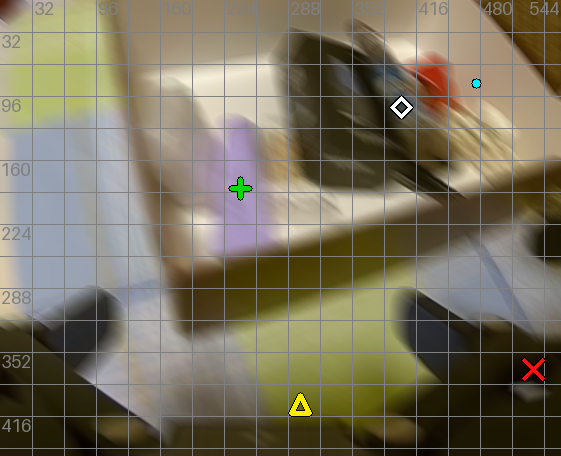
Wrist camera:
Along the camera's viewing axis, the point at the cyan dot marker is 42.6 centimetres out.
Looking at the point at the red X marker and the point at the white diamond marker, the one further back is the point at the white diamond marker.
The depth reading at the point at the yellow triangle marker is 29.9 centimetres.
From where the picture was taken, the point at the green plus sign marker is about 33.3 centimetres away.
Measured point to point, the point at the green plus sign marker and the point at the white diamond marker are 14.3 centimetres apart.
